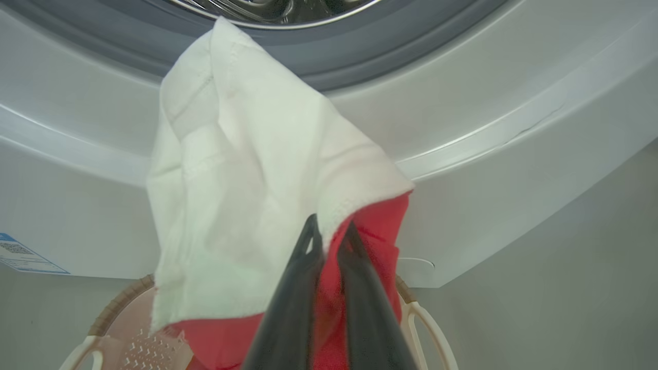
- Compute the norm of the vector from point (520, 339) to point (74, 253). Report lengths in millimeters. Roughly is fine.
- Around 664 mm
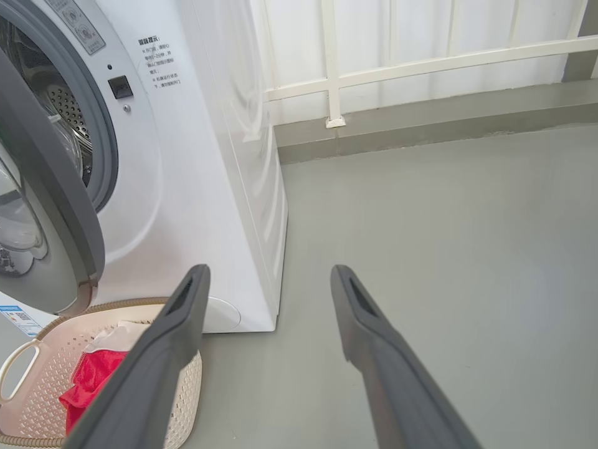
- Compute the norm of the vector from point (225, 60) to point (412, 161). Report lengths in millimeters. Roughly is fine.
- Around 871 mm
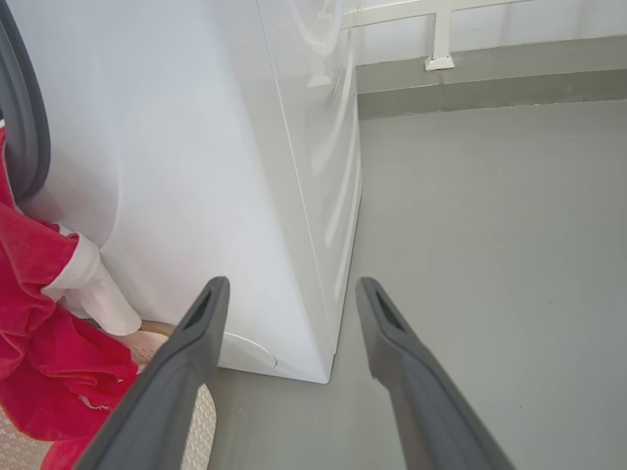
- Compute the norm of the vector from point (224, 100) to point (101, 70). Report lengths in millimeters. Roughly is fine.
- Around 73 mm
